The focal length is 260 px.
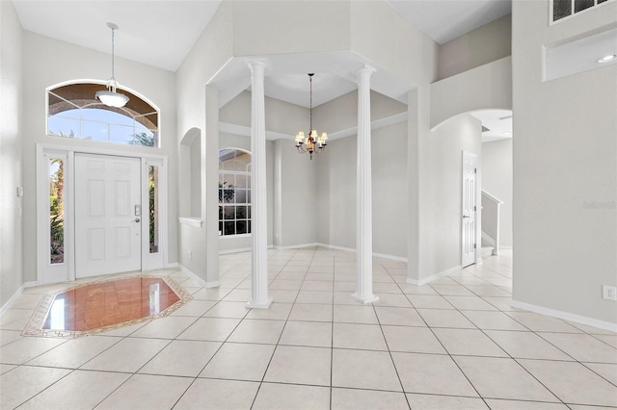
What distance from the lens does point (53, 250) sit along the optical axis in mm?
4074

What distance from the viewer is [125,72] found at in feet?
15.0

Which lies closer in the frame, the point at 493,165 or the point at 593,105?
the point at 593,105

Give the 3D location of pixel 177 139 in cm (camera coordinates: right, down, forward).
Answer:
(-247, -125, 500)

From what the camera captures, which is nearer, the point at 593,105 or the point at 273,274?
the point at 593,105

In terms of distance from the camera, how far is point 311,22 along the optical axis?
304 centimetres

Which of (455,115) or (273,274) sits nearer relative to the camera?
(455,115)

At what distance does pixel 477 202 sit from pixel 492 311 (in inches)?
113

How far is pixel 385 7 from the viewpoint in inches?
135

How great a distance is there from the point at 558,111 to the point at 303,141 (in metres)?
3.99

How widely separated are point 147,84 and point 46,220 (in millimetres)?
2745

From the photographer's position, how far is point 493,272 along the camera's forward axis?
4.59m

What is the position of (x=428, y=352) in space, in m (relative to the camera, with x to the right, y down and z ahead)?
(0.98, 1.21, 2.16)

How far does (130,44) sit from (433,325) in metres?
5.75

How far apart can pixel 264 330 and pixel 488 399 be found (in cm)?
179

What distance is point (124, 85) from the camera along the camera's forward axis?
4.57m

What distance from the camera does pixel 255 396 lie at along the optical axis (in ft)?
5.53

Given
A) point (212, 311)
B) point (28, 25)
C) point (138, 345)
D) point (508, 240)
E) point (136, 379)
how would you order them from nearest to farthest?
point (136, 379), point (138, 345), point (212, 311), point (28, 25), point (508, 240)

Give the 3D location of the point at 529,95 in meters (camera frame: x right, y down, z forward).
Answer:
(2.47, -1.22, 2.95)

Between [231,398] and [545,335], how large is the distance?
9.11 ft

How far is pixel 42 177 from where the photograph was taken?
154 inches

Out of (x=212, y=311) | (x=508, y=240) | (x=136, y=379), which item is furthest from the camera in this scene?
(x=508, y=240)

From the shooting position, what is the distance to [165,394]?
1.70 m
